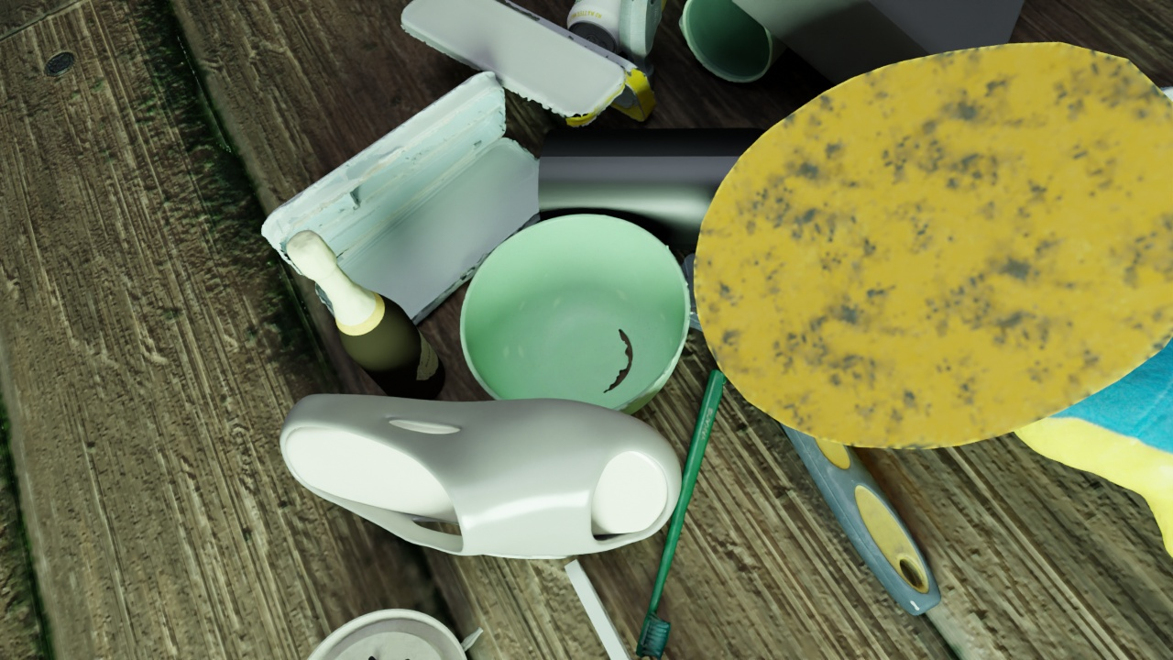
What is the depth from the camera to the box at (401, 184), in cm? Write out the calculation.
Edges: (273, 247), (504, 89)
Physical size across the line of sight ~ 21.2 cm
Size in pixels = sqrt((504 - 273)**2 + (247 - 89)**2) = 280 px
Focal length ~ 840 px
Depth = focal length * physical size / size in pixels = 840 * 21.2 / 280 = 63.6 cm
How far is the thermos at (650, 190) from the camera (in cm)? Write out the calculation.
Edges: (546, 136), (759, 136)
Physical size across the line of sight ~ 15.2 cm
Size in pixels = 759 - 546 = 213 px
Depth = focal length * physical size / size in pixels = 840 * 15.2 / 213 = 59.9 cm
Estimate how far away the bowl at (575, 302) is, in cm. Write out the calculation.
Edges: (460, 313), (691, 313)
Physical size across the line of sight ~ 15.5 cm
Size in pixels = 691 - 460 = 231 px
Depth = focal length * physical size / size in pixels = 840 * 15.5 / 231 = 56.4 cm
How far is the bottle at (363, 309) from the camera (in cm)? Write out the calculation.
Edges: (288, 240), (437, 397)
Physical size across the line of sight ~ 13.8 cm
Size in pixels = sqrt((437 - 288)**2 + (397 - 240)**2) = 216 px
Depth = focal length * physical size / size in pixels = 840 * 13.8 / 216 = 53.7 cm
